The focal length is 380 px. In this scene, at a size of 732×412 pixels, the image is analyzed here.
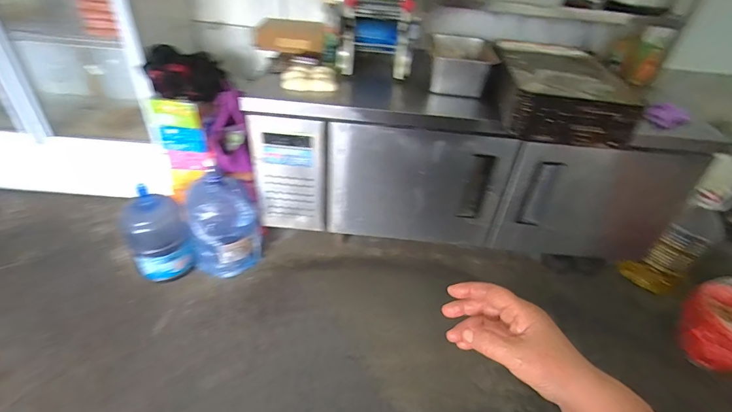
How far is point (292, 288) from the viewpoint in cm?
175.2

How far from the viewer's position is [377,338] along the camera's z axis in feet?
4.84

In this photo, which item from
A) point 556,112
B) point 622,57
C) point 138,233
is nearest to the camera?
point 556,112

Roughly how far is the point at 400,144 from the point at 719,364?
155.0 centimetres

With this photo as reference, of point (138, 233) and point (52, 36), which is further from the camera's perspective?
point (52, 36)

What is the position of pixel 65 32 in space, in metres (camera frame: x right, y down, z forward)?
(-1.523, -0.878, 1.942)

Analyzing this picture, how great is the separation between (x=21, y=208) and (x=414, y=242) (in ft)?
6.93

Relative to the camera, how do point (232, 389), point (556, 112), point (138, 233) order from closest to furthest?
point (556, 112)
point (232, 389)
point (138, 233)

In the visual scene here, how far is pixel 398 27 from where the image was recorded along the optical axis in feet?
4.94

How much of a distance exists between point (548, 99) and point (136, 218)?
5.037 feet

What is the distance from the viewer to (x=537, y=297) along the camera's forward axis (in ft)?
6.57

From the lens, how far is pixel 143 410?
1.27 metres

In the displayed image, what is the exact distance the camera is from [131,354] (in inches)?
56.22

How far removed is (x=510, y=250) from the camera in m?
1.87

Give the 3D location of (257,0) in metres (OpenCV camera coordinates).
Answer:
(-0.531, -1.006, 1.885)

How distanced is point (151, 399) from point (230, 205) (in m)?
0.72

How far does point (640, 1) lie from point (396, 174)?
1.21m

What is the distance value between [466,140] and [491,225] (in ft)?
1.50

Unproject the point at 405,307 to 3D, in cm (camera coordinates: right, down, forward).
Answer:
(15.9, 40.6, 154.2)

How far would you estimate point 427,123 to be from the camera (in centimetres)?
145.1

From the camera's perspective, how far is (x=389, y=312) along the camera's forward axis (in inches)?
60.32

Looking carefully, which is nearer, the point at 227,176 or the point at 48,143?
the point at 227,176
